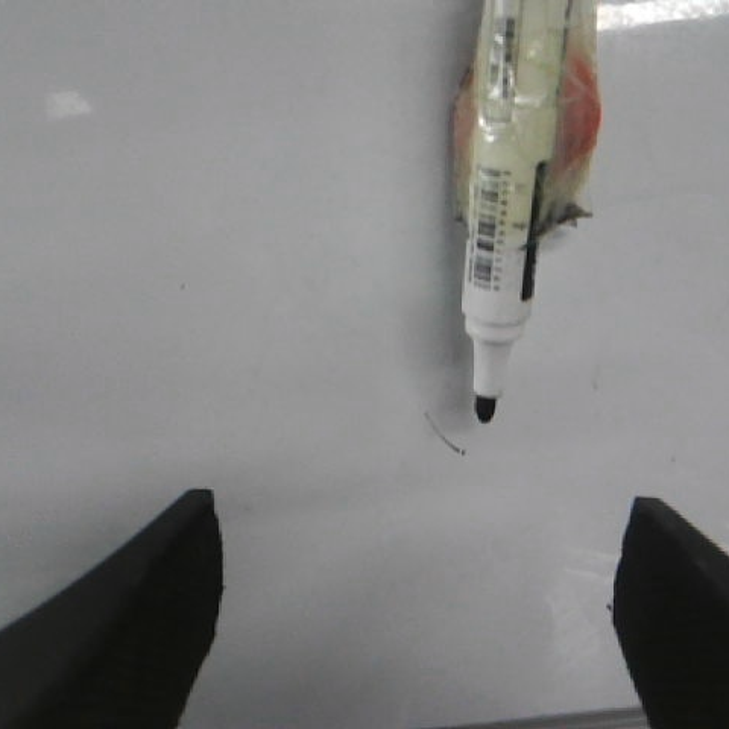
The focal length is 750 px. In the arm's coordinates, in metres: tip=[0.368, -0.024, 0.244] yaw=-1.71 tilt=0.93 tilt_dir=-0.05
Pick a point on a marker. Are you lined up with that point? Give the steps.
Marker: at (523, 155)
Spot straight below the gripper: (450, 669)
Error right in the picture ≈ 0.020 m
Error up in the picture ≈ 0.066 m
Picture right, in the arm's axes = (cos(yaw), sin(yaw)) = (cos(-1.71), sin(-1.71)) = (-0.139, -0.990)
Picture up, in the arm's axes = (-sin(yaw), cos(yaw)) = (0.990, -0.139)
Move = error right × picture right + error up × picture up = 0.020 × (-0.139, -0.990) + 0.066 × (0.990, -0.139) = (0.063, -0.029) m
New position = tip + move = (0.368, -0.024) + (0.063, -0.029) = (0.431, -0.053) m
Length of the move = √(0.063² + (-0.029)²) = 0.069 m
Lined up (within 0.02 m)? 0.069 ≥ 0.02, so no
